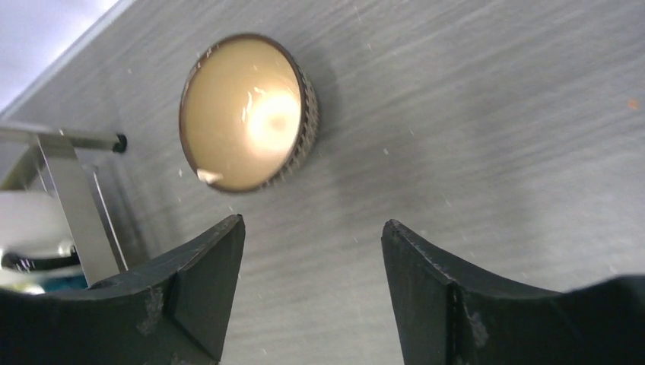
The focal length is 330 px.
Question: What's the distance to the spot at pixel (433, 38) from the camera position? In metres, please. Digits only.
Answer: 0.225

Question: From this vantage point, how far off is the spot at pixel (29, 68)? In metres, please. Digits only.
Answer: 0.464

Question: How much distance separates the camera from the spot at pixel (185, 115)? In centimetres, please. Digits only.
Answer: 25.0

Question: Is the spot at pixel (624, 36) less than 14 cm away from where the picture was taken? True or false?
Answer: false

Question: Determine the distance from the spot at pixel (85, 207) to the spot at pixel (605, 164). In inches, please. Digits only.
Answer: 15.9

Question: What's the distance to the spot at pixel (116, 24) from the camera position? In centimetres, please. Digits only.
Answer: 38.5

